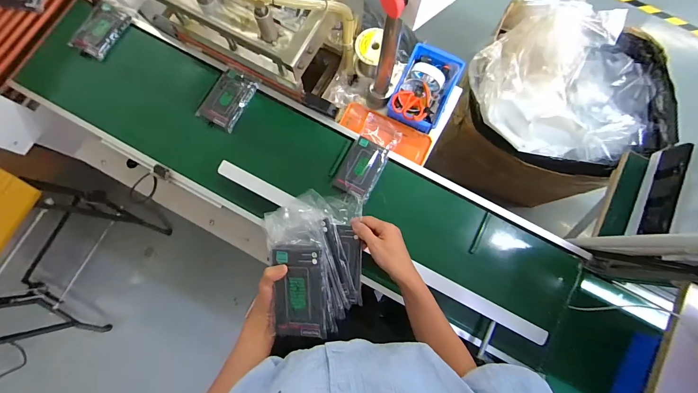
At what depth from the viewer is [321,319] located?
48.7 centimetres

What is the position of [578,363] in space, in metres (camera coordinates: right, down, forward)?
(0.486, 0.353, 0.685)

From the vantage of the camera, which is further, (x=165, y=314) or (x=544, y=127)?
(x=165, y=314)

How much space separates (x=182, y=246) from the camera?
1444 millimetres

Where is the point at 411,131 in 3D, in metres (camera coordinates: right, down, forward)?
(0.161, -0.168, 0.838)

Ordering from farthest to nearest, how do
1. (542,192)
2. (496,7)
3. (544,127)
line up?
(496,7), (542,192), (544,127)

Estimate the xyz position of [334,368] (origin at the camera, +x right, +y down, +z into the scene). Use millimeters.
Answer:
(-17, 196, 370)

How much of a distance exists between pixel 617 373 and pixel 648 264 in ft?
0.736

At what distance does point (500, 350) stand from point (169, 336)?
1.339 m

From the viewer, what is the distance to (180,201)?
0.816 metres

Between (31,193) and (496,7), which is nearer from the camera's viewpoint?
(31,193)

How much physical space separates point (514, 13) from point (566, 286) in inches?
33.43

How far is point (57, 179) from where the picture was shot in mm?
1391

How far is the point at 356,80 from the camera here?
85.5 centimetres

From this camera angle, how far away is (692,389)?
1.686 feet

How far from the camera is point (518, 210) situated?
149.5 cm

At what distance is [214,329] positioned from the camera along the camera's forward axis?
1.425 m

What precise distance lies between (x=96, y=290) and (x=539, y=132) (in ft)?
5.874

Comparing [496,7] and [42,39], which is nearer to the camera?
[42,39]

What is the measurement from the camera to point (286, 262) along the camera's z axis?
0.496 metres

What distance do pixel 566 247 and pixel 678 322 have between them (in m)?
0.231

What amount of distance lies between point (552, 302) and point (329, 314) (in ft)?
1.731

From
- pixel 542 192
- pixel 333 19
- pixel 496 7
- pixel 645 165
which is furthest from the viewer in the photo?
pixel 496 7
